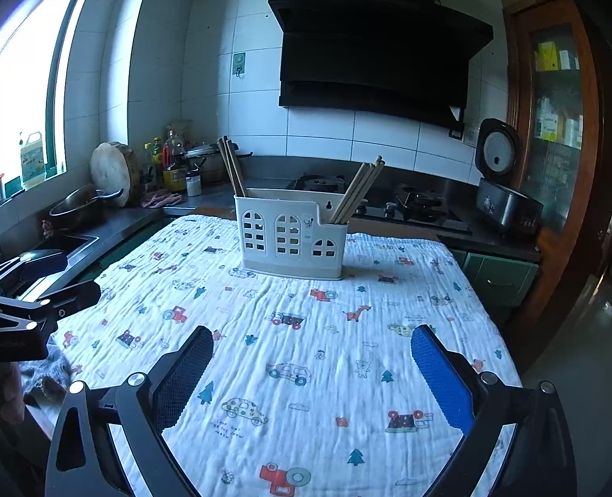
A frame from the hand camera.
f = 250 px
The depth of the spot at pixel (371, 218) is 79cm.
The range from the camera to the spot at pixel (127, 319) is 31cm.
The image puts the spot at pixel (441, 131) at a depth of 100cm.
The spot at pixel (487, 231) has a depth from the camera of 80cm.
In this photo, of the spot at pixel (355, 262) and the spot at pixel (289, 126), the more distant one is the spot at pixel (289, 126).
From the viewpoint of this photo, the spot at pixel (330, 338) is 31cm away.
